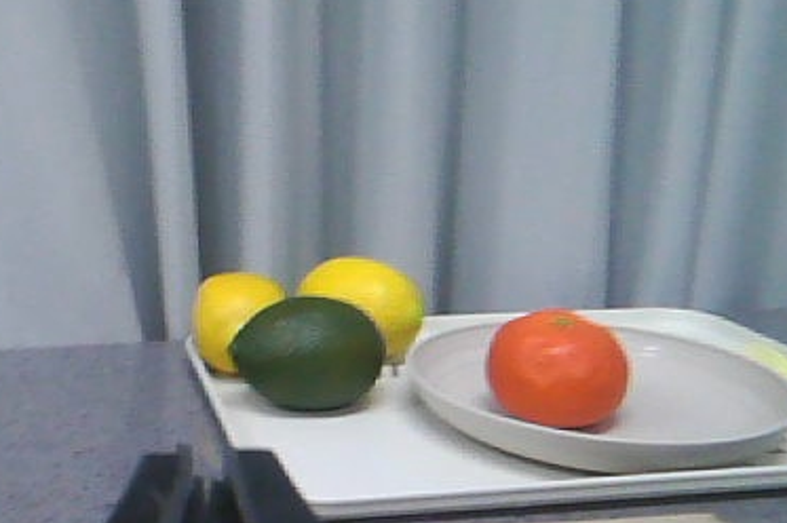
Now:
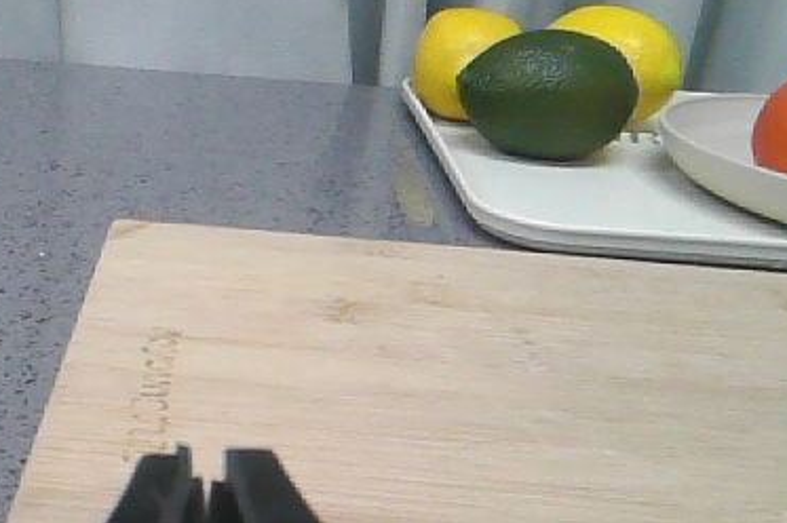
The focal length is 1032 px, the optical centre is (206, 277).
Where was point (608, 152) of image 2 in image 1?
[373, 393]
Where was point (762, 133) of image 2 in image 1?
[492, 374]
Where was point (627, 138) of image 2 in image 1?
[389, 372]
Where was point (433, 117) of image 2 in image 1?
[216, 375]
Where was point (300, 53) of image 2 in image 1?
[90, 319]
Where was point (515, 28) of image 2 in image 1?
[273, 293]
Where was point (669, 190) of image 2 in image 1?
[426, 429]
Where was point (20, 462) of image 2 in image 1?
out of view
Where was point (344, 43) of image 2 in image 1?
[130, 305]
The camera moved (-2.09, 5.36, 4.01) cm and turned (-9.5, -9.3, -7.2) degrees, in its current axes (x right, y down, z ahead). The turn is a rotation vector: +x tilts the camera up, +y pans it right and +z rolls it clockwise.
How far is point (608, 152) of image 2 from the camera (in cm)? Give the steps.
Match in image 1: (373, 393)
Lens distortion: small
Corrected for the turn = (373, 393) rotated by (9.5, 9.3, 7.2) degrees = (544, 254)
Disparity in y = 254 - 152 = 102 px
Pixels from centre = 254 - 277 = -23 px
Depth = (focal length · move down - pixels from centre · move ahead) / disparity = (1032 · 5.36 - (-23) · 4.01) / 102 = (5531.52 - (-92.23)) / 102 = 5623.75 / 102 = 55.1 cm
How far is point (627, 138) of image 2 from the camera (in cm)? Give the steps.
Match in image 1: (389, 372)
Lens distortion: small
Corrected for the turn = (389, 372) rotated by (9.5, 9.3, 7.2) degrees = (564, 235)
Disparity in y = 235 - 138 = 97 px
Pixels from centre = 235 - 277 = -42 px
Depth = (focal length · move down - pixels from centre · move ahead) / disparity = (1032 · 5.36 - (-42) · 4.01) / 97 = (5531.52 - (-168.42)) / 97 = 5699.94 / 97 = 58.8 cm
